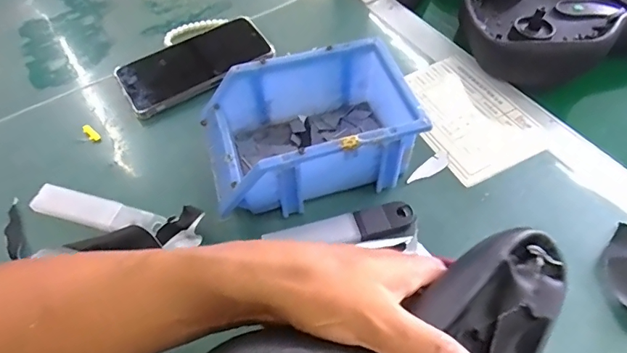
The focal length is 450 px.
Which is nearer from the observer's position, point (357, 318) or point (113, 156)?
point (357, 318)

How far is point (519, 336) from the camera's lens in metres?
0.239

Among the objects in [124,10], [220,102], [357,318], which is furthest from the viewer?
[124,10]

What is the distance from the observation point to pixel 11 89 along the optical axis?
49.4 centimetres

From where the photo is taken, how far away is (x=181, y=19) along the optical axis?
1.891ft

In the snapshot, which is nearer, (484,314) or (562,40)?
(484,314)

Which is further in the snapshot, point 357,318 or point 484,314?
point 484,314

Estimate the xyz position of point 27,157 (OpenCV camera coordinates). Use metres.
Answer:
(-0.280, -0.019, 0.436)

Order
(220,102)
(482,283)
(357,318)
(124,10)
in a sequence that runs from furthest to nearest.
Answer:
(124,10)
(220,102)
(482,283)
(357,318)

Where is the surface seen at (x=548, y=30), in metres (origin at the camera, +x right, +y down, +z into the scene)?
(0.244, -0.152, 0.461)

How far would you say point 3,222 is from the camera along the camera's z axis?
39.9 cm

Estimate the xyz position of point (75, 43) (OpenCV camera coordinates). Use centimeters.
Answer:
(-29.7, -16.6, 55.4)

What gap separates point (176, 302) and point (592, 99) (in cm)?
54.8

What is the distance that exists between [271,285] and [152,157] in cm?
29.7

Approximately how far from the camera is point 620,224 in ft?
1.243

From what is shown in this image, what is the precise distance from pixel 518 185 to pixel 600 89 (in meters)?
0.246

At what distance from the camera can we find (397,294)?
23.1 centimetres

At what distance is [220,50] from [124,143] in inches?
5.89

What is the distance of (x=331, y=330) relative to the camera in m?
0.203

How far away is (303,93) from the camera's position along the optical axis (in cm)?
43.9

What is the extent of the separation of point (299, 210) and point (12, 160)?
0.943ft

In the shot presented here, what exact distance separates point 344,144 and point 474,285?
14.8cm

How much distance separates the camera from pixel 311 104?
0.456 m
